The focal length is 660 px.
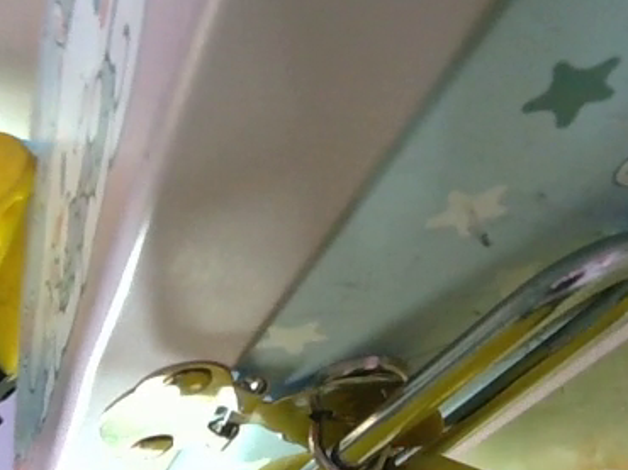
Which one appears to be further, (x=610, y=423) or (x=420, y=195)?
(x=610, y=423)

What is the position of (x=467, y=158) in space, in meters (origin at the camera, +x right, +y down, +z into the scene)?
(0.014, -0.007, 0.059)

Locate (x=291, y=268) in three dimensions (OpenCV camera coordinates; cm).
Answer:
(-0.2, 0.3, 6.5)

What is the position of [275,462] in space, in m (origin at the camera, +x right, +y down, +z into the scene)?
(-0.005, 0.029, 0.086)

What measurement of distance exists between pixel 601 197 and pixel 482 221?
13 mm

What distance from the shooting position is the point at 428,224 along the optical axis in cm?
6.4

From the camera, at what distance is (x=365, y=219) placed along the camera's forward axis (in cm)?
6.2

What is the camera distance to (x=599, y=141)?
0.060 m

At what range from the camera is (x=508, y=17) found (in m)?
0.048

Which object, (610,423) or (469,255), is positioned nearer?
(469,255)

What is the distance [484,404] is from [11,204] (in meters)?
0.129

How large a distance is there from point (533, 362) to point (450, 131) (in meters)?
0.036

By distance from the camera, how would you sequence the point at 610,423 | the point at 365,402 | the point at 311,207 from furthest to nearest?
the point at 610,423 → the point at 365,402 → the point at 311,207

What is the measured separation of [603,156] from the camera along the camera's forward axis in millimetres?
62

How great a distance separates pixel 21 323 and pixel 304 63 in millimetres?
134

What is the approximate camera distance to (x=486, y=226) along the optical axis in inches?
2.59

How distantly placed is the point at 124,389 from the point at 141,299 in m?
0.016

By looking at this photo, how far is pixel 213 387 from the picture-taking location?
7.5 cm

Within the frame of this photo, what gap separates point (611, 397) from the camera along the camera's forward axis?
106mm

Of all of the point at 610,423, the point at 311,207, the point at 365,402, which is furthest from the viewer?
the point at 610,423

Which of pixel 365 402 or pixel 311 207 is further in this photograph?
pixel 365 402

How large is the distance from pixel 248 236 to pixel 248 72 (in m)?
0.017

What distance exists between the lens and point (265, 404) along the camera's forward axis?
7.9 cm
